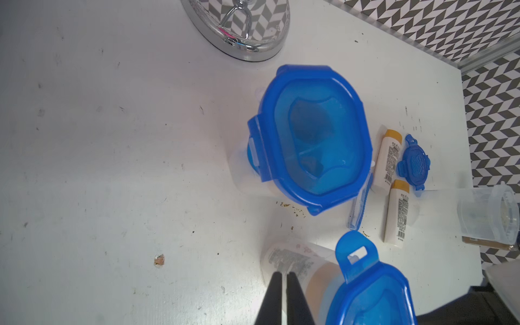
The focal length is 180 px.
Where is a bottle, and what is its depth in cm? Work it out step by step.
Position in the image: (389, 157)
Endpoints: (379, 190), (395, 131)
Apparent span = √((395 − 379)² + (190 − 131)²) = 61 px
Real span ≈ 11.7 cm
Depth = focal length × real span / apparent span = 180 × 11.7 / 61 = 34.5 cm
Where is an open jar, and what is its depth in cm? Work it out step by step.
Position in the image: (488, 213)
Endpoints: (463, 235), (471, 188)
Apparent span = √((471 − 463)² + (235 − 188)²) = 48 px
Real span ≈ 7.6 cm
Depth = focal length × real span / apparent span = 180 × 7.6 / 48 = 28.5 cm
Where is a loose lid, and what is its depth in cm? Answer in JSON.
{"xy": [413, 163], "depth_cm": 39.2}
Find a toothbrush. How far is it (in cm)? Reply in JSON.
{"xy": [360, 206], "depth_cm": 31.9}
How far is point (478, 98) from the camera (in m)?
0.560
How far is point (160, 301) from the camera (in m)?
0.189
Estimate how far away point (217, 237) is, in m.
0.219
